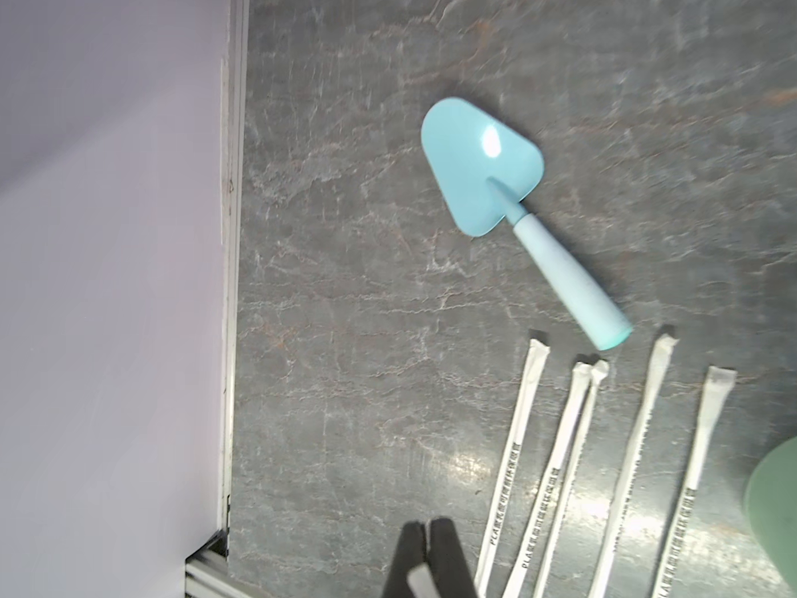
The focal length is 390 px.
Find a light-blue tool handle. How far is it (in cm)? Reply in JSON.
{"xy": [590, 305], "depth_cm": 25.5}
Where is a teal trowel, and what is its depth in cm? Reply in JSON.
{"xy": [487, 165], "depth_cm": 28.0}
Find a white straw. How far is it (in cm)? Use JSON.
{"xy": [662, 350], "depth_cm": 26.8}
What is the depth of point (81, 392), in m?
0.34
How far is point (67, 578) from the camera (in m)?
0.36
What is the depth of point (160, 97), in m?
0.35
